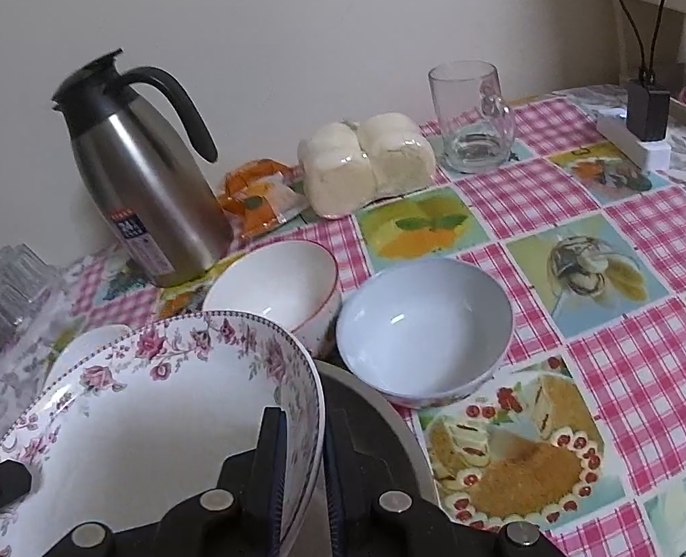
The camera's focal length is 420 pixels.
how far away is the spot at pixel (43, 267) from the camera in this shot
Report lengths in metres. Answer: Approximately 0.565 metres
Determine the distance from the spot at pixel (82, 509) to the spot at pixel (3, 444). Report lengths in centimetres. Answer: Approximately 5.6 centimetres
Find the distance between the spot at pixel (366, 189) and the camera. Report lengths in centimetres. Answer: Approximately 44.0 centimetres
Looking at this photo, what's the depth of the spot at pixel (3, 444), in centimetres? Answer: Approximately 14.6 centimetres
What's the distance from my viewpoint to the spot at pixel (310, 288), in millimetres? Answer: Approximately 354 millimetres
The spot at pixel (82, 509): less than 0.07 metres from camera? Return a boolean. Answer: False
